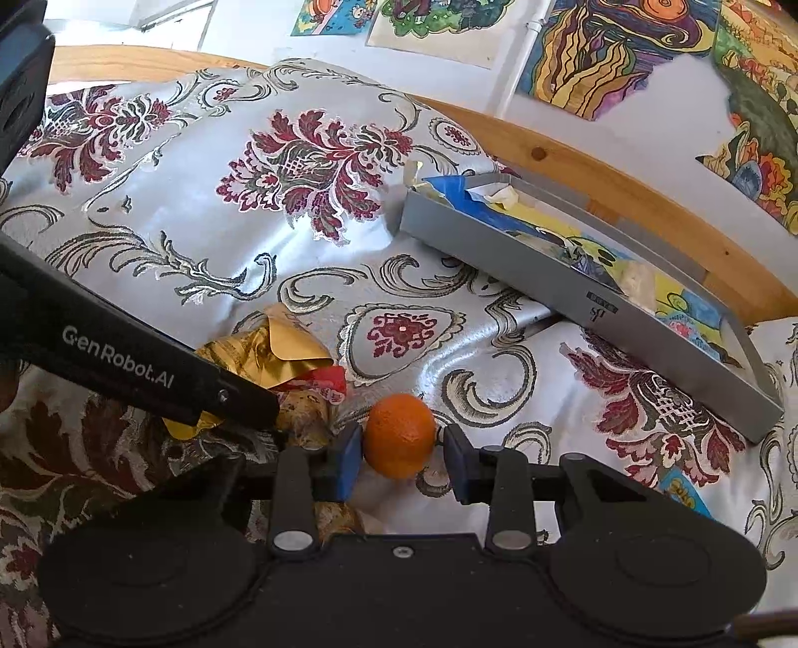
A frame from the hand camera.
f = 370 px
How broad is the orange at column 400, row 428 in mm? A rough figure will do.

26mm

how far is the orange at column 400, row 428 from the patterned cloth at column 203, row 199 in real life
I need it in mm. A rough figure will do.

222mm

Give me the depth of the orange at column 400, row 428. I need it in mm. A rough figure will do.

134mm

